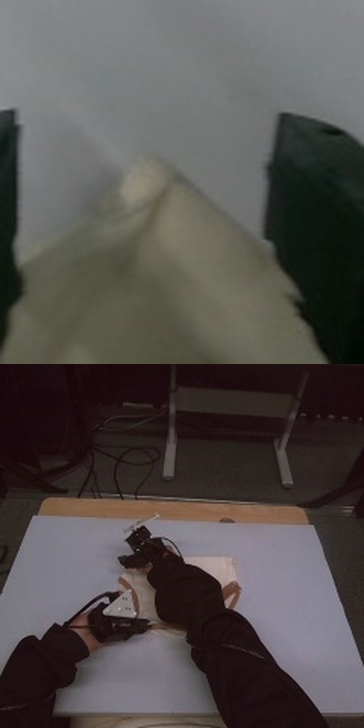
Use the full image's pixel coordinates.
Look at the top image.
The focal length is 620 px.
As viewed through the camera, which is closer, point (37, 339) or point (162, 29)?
point (37, 339)

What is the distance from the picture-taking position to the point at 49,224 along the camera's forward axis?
0.125 meters

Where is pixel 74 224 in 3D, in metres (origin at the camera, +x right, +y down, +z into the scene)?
(-0.022, 0.009, 0.125)

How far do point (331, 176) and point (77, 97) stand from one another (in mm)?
71

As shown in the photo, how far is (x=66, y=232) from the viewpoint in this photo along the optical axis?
120 millimetres

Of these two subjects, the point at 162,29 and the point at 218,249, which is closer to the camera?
the point at 218,249

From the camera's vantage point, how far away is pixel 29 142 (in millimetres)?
132

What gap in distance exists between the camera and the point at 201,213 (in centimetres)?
11.6

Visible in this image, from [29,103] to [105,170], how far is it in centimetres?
2.4

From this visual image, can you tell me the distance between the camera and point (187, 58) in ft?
0.467

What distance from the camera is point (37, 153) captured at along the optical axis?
13.1cm

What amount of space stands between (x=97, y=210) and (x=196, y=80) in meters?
0.038

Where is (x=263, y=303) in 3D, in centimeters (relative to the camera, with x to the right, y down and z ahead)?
(1.2, 1.8, 9.8)

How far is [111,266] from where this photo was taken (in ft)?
0.340

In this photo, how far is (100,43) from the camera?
0.142 meters

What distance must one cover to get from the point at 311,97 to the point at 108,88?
45 millimetres
